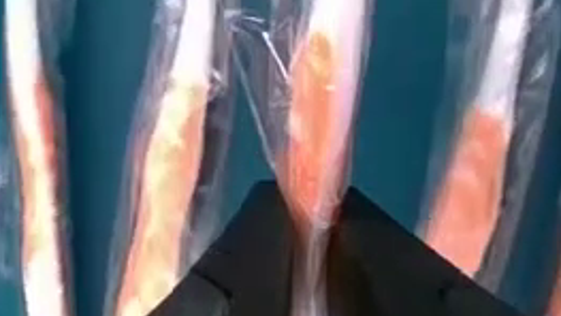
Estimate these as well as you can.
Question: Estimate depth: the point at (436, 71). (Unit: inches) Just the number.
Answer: 5.4

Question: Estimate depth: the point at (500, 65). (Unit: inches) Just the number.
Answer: 5.2

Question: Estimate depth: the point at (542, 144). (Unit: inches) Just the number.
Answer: 5.3

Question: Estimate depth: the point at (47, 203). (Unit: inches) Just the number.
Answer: 5.9

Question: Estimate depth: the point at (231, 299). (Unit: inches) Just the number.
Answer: 2.7

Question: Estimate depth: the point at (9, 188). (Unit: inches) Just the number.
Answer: 6.1

